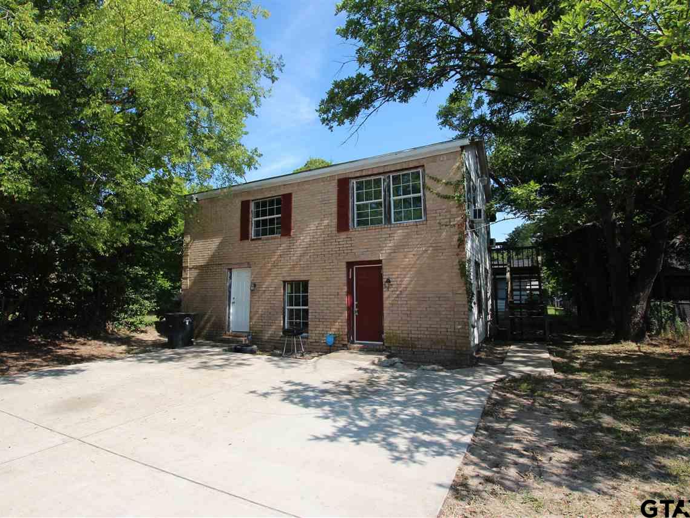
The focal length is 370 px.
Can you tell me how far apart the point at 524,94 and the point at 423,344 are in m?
10.6

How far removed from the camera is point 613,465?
3547mm

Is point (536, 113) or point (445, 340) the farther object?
point (536, 113)

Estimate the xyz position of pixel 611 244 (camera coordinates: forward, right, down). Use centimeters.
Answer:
(1251, 915, -50)

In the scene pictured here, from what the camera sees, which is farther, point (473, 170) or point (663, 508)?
point (473, 170)

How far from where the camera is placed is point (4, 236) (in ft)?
34.2

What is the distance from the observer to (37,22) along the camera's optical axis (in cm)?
815

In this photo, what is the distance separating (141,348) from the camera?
11.6 meters

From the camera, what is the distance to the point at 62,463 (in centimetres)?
363

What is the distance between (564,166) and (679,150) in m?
2.50

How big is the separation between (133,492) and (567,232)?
12388 mm

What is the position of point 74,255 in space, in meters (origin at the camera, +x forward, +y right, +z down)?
(12.02, -8.78, -0.10)

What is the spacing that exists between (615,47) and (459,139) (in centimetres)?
335

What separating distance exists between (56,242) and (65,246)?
1.17ft

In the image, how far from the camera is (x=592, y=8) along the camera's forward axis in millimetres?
5851

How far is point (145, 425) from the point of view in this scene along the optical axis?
465 cm

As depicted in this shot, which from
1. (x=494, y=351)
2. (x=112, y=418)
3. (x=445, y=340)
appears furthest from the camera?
(x=494, y=351)

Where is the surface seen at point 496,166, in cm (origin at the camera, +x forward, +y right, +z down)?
(1664, 691, -422)

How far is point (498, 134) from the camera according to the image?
16643 millimetres

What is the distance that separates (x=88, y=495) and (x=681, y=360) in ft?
38.5

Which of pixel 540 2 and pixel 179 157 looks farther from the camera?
pixel 540 2

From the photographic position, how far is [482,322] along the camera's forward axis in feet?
37.8

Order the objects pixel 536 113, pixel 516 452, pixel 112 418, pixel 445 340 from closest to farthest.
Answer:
pixel 516 452 < pixel 112 418 < pixel 445 340 < pixel 536 113
